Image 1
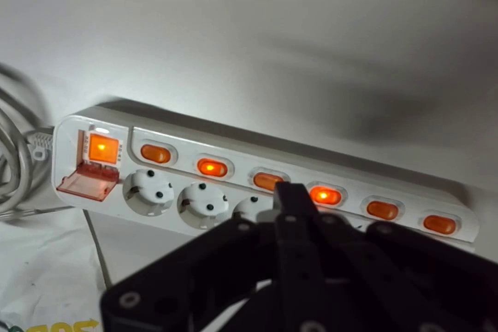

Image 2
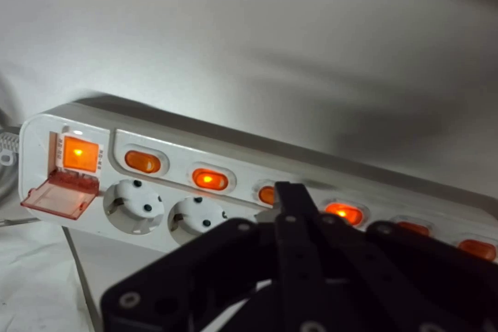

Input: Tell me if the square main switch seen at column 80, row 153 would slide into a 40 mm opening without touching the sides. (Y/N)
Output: Y
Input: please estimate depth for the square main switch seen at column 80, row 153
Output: Approximately 209 mm
